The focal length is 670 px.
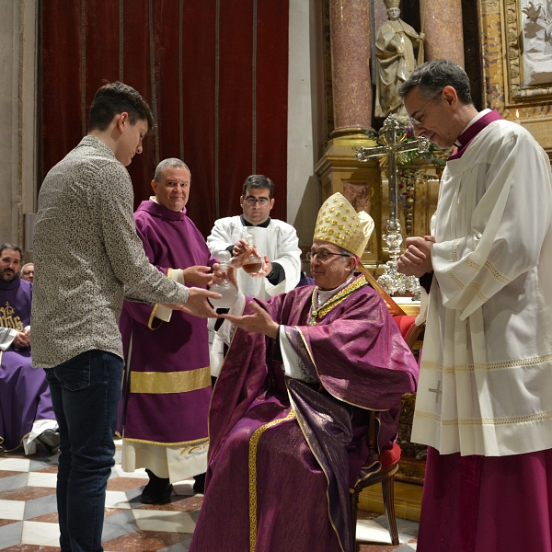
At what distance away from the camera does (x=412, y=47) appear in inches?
249

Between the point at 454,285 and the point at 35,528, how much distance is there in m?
2.35

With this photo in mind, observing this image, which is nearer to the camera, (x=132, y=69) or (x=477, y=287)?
(x=477, y=287)

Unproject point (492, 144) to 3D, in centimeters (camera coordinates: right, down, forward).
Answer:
(68, -41, 208)

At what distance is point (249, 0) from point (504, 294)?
5797mm

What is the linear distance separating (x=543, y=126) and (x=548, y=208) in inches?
169

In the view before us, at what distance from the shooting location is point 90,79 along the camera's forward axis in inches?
264

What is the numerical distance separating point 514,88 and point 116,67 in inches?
153

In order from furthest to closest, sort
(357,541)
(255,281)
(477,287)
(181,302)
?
(255,281), (357,541), (181,302), (477,287)

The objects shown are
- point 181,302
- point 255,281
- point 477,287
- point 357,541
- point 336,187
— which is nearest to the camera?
point 477,287

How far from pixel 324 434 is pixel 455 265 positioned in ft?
2.78

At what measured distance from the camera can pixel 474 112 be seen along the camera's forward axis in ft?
7.38

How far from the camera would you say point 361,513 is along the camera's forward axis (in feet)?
11.0

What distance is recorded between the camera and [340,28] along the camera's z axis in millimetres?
6352

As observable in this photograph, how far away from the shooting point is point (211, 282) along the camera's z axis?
2.77 metres

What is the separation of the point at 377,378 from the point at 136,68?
5.16 metres

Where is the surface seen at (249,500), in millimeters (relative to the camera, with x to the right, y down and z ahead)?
(-97, 833, 2467)

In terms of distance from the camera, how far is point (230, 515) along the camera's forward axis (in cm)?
247

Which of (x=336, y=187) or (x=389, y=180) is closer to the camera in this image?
(x=389, y=180)

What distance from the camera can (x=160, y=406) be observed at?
344 cm

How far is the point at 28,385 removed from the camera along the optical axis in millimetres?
5004

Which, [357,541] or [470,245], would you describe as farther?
[357,541]

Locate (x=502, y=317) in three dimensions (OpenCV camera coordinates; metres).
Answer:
(0.69, 0.13, 2.04)
